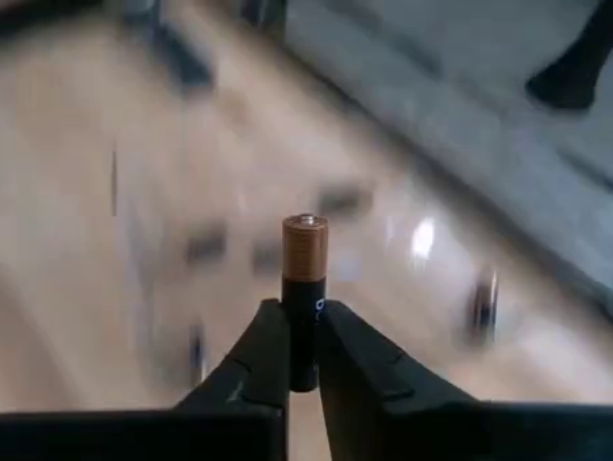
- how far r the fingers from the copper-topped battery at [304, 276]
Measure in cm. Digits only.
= 1.8
